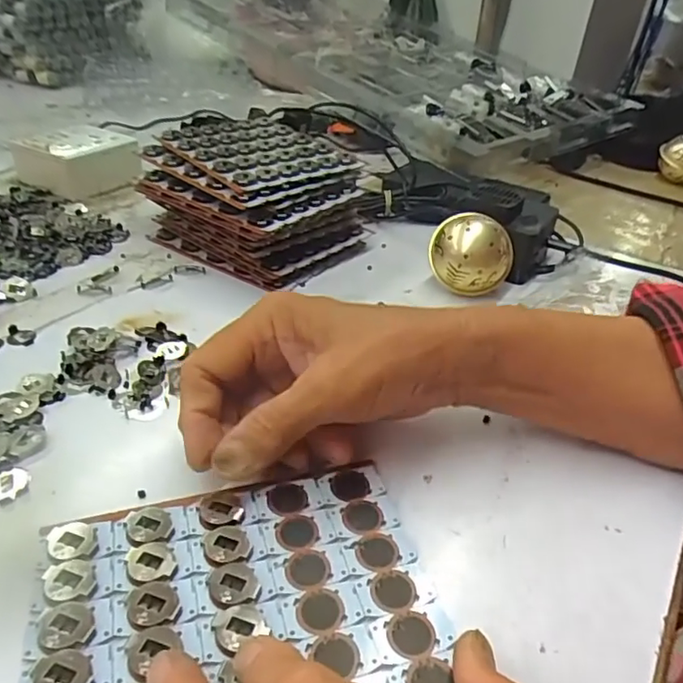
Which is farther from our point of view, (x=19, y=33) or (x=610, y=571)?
(x=19, y=33)

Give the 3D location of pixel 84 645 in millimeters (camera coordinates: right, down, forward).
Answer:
(-90, 107, 199)

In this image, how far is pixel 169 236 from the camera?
472mm

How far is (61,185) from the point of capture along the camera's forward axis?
0.53m

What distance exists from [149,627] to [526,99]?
27.60 inches

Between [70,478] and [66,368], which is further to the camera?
[66,368]

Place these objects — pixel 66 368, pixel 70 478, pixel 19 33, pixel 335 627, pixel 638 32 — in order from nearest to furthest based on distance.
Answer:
pixel 335 627 → pixel 70 478 → pixel 66 368 → pixel 19 33 → pixel 638 32

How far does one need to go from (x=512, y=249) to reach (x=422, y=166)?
195 millimetres

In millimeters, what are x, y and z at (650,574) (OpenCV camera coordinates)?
(131, 99, 240)

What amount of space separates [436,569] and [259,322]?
131 millimetres

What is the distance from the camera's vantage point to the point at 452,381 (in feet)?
0.86

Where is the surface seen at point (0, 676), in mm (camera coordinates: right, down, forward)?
(-116, 114, 192)

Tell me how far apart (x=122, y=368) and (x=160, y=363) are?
0.075 feet

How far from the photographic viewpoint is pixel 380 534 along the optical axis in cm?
24.7

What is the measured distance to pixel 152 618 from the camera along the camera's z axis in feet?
0.68

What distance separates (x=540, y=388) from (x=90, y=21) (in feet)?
3.08

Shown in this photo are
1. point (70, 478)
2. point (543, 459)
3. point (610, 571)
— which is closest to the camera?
point (610, 571)

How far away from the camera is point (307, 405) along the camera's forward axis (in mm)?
237

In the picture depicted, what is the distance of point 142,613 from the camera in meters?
0.21

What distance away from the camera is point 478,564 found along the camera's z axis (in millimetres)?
239

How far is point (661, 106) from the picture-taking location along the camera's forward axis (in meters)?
0.74

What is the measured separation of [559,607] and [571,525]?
0.04m

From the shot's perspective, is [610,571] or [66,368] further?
[66,368]
